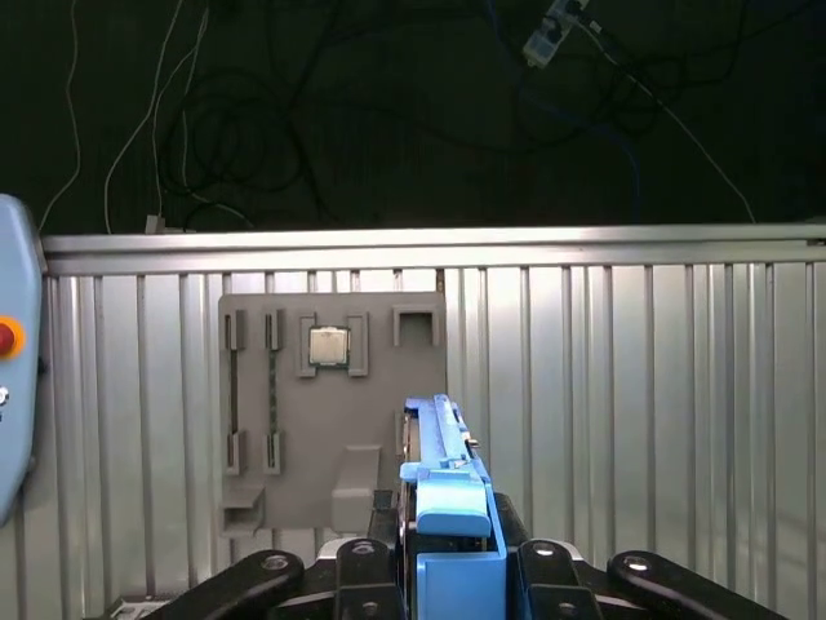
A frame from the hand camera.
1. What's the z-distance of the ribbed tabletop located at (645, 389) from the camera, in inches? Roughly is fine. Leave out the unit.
19
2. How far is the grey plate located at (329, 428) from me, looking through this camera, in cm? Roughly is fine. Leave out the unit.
47
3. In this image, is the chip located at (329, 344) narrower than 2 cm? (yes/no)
No.
